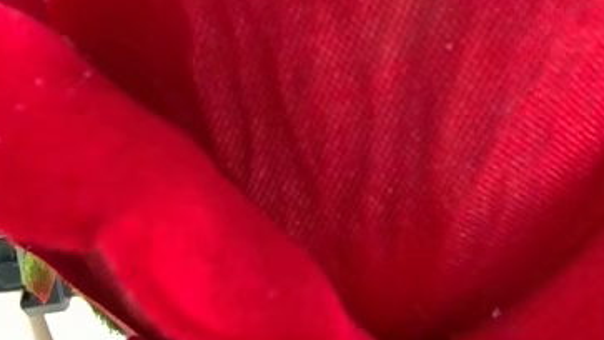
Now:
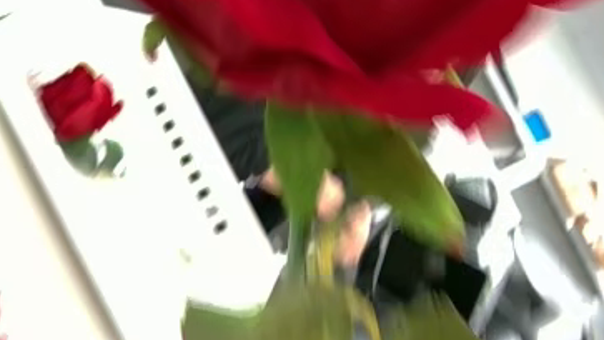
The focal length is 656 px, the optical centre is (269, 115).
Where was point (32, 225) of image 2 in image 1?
out of view
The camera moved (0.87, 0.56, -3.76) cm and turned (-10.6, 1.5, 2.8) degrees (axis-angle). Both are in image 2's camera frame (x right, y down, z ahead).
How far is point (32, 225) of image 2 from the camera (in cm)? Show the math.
In image 1: out of view, so can't triangulate
Depth by eye ≈ 59.6 cm
